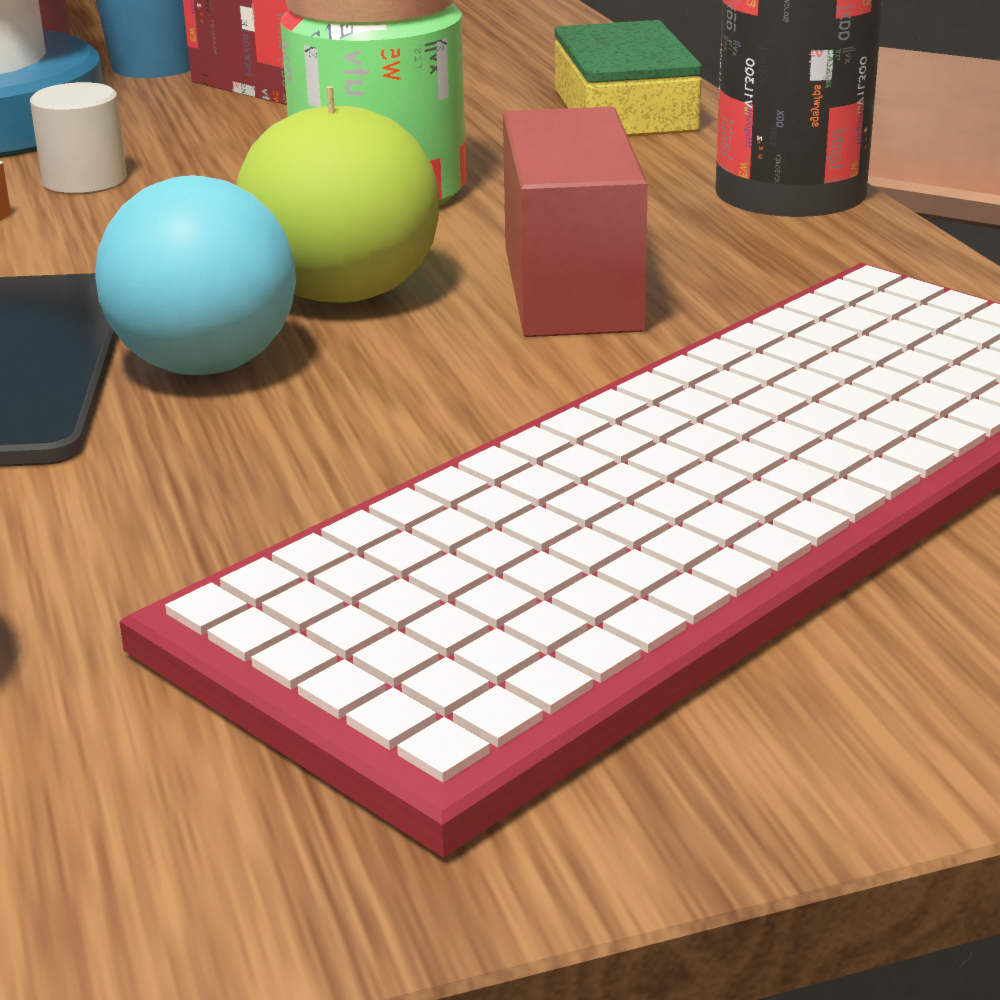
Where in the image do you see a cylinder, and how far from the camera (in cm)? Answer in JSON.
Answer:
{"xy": [78, 138], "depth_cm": 84.2}

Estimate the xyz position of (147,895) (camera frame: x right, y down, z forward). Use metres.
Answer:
(-0.083, 0.093, 0.425)

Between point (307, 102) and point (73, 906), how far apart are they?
0.464m

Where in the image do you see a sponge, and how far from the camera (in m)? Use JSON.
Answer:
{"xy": [630, 75], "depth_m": 0.899}

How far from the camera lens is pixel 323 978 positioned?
40.0 centimetres

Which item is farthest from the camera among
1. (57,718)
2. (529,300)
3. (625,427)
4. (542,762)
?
(529,300)

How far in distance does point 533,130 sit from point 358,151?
79 mm

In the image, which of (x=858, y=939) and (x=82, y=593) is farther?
(x=82, y=593)

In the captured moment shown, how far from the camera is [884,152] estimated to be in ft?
5.409

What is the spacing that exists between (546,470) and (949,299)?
202mm

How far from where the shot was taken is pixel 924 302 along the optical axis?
0.685 m

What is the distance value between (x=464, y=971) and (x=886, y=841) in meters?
0.109

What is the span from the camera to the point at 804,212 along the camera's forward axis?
810mm

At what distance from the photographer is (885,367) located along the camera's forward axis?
63.3cm

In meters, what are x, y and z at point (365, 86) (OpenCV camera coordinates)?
(-0.058, -0.179, 0.785)

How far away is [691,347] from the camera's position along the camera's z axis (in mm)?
656

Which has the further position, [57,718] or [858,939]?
[57,718]

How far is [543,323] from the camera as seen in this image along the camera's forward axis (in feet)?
2.288

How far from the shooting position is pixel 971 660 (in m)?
0.503
